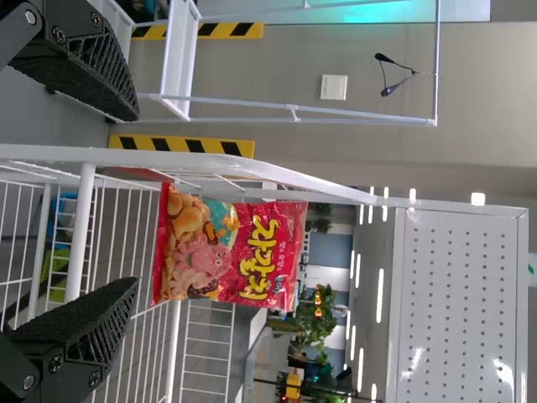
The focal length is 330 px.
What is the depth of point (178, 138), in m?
1.672
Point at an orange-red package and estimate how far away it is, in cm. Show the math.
Pixel: (228, 252)
Opposite edges: (157, 243), (297, 260)
Size in the image = sqrt((297 - 157)^2 + (260 - 243)^2) = 141 px
Real size: about 21.1 cm
Distance = focal length * real size / size in the image = 330 * 21.1 / 141 = 49.4 cm
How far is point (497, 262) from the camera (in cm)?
48.5
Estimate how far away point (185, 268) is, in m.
0.454
